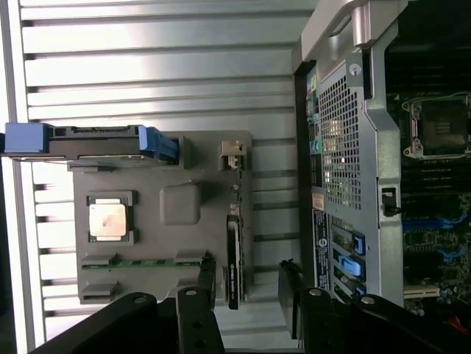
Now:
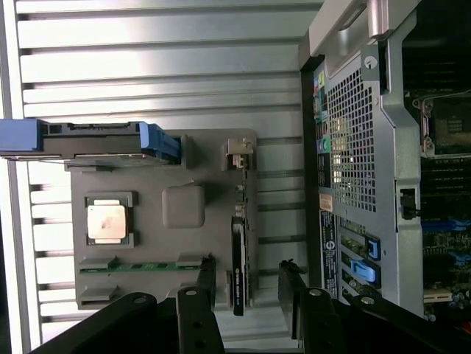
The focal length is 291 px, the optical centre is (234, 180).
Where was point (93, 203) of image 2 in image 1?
[94, 202]
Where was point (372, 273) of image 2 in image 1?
[357, 267]
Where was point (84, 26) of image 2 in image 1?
[86, 32]
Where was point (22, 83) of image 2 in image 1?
[26, 87]
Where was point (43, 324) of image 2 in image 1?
[46, 319]
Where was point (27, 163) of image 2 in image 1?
[31, 163]
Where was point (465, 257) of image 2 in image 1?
[452, 254]
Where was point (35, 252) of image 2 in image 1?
[39, 249]
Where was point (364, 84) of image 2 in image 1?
[350, 89]
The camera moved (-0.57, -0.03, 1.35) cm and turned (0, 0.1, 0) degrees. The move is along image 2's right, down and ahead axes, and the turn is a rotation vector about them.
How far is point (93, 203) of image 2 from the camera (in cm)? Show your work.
In image 1: (94, 202)
Lens distortion: small
Corrected for the turn = (94, 202) rotated by (0, -0.1, 0) degrees = (93, 202)
Shift in y = 202 − 203 = -1 px, too small to triangulate
Estimated depth ≈ 32.7 cm
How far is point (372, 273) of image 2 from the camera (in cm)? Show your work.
In image 1: (357, 267)
Lens distortion: small
Corrected for the turn = (357, 267) rotated by (0, -0.1, 0) degrees = (356, 267)
Shift in x = 356 − 372 = -16 px
Pixels from centre = 356 − 234 = 122 px
Depth = (focal length × move right − pixels from centre × move ahead) ÷ shift = (291 × (-0.57) − 122 × 1.35) ÷ (-16) = (-165.87 − 164.7) ÷ (-16) = -330.57 ÷ (-16) = 20.7 cm
